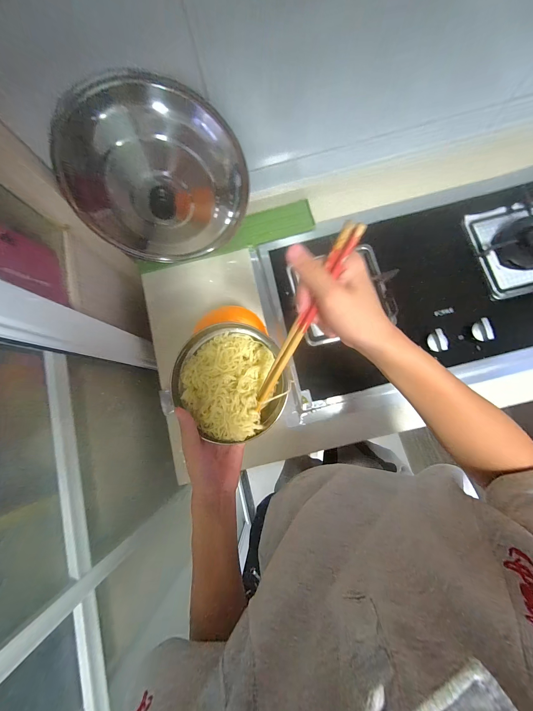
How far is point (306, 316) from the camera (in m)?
0.26
